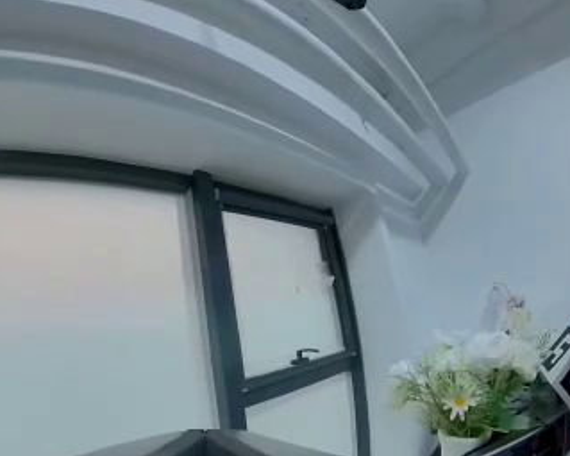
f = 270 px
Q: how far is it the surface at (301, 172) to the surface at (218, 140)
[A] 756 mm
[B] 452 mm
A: B
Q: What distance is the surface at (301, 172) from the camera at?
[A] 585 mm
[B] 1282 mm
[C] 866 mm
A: B
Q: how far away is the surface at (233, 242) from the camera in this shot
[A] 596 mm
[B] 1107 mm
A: B
